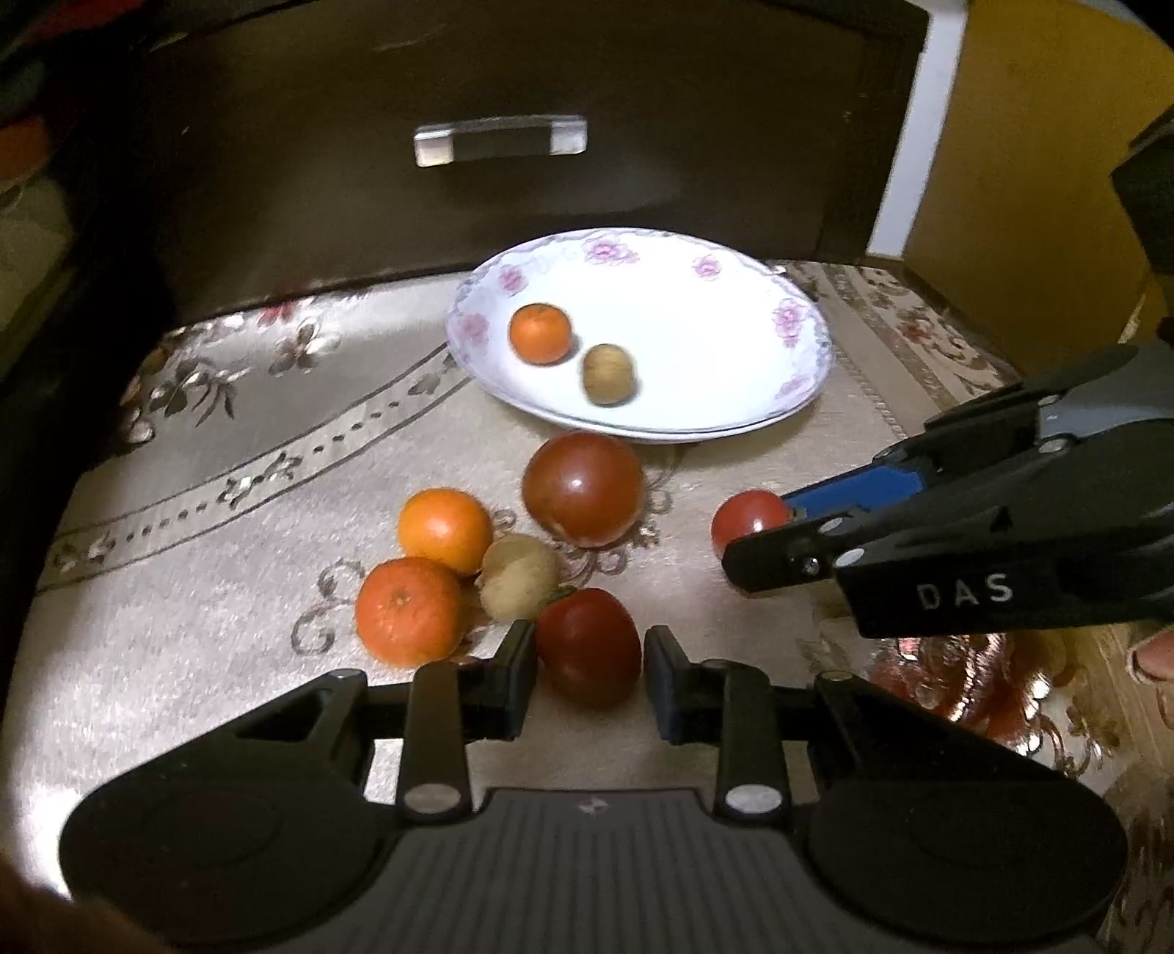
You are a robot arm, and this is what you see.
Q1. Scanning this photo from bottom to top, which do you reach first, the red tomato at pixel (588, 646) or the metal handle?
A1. The red tomato

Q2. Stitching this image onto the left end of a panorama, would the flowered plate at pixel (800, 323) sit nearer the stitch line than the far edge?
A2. Yes

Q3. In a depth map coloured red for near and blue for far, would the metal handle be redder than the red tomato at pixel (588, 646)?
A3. No

